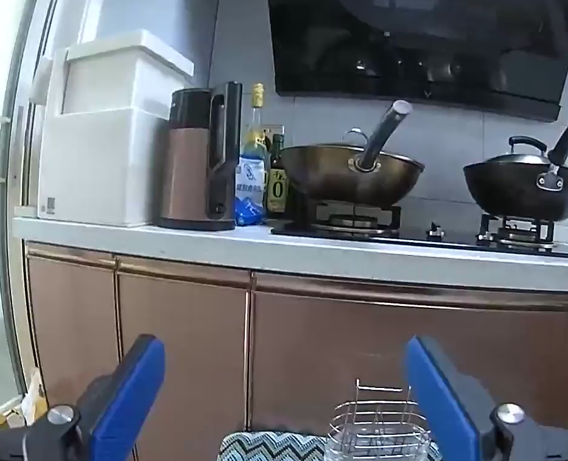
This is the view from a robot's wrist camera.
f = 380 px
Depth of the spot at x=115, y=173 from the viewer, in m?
0.619
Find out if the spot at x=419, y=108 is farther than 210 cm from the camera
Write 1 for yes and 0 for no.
0
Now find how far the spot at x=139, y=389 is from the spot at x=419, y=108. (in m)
1.143
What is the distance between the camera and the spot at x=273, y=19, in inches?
36.3
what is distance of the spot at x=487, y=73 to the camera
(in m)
0.907
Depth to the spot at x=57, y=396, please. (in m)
0.709
